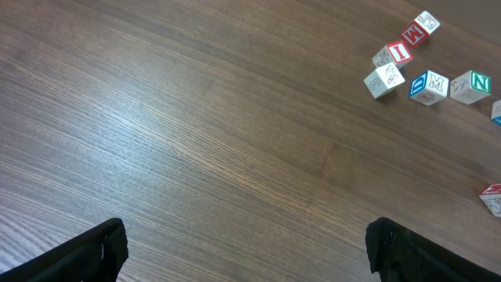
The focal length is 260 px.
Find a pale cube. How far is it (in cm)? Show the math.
Location: (385, 78)
Edge pixels: (376, 68), (391, 91)
Apparent size = sqrt((391 - 376)**2 + (91 - 68)**2) = 27 px
Physical size ~ 3.3 cm
Distance = focal length * physical size / apparent size = 260 * 3.3 / 27 = 31.8 cm
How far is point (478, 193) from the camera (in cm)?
32.1
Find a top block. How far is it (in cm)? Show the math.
Location: (425, 24)
Edge pixels: (412, 22), (427, 37)
Apparent size = sqrt((427 - 412)**2 + (37 - 22)**2) = 21 px
Physical size ~ 3.0 cm
Distance = focal length * physical size / apparent size = 260 * 3.0 / 21 = 37.1 cm
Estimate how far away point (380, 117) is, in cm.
33.3
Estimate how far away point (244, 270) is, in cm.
25.4
